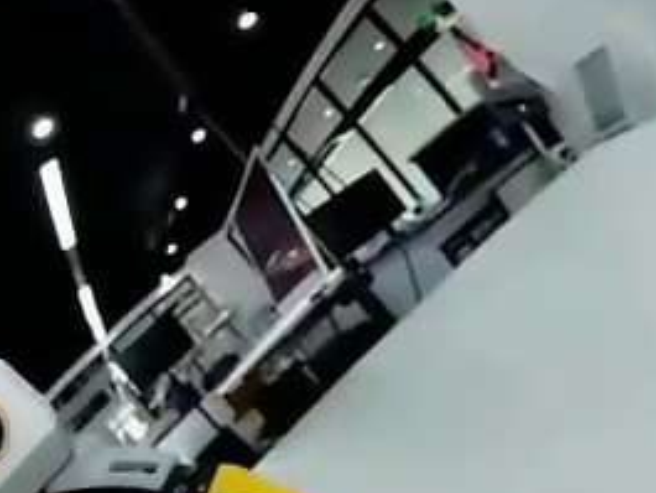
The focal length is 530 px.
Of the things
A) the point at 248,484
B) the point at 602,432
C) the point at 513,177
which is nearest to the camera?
the point at 248,484

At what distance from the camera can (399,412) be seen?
0.425 meters

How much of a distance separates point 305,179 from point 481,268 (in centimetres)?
402.0

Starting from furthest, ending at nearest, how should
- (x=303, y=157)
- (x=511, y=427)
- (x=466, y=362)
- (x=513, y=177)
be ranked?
1. (x=303, y=157)
2. (x=513, y=177)
3. (x=466, y=362)
4. (x=511, y=427)

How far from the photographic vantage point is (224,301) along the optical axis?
4.590 m

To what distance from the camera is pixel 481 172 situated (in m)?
2.380

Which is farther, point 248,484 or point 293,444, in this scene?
point 293,444

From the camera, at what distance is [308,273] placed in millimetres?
827

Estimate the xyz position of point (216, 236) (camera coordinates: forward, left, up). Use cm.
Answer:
(481.0, 102.3, 12.4)

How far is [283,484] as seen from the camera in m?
0.478

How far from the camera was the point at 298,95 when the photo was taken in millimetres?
3990

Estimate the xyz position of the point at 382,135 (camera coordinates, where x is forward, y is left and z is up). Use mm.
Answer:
(4046, -394, 883)

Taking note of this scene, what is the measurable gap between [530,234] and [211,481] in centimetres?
62.0

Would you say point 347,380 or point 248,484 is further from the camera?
point 347,380

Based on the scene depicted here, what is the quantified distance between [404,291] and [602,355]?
6.009ft

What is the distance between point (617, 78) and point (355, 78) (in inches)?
90.83

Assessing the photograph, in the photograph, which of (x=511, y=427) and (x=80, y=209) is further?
(x=80, y=209)

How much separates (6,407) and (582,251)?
1.595 feet

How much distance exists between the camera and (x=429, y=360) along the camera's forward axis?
499mm

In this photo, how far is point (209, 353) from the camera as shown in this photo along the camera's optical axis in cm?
408.6

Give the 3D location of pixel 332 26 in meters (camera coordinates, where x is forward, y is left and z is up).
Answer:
(3.494, 0.018, 1.576)

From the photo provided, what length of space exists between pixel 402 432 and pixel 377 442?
0.090 ft

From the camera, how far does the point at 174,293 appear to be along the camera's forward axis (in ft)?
14.992
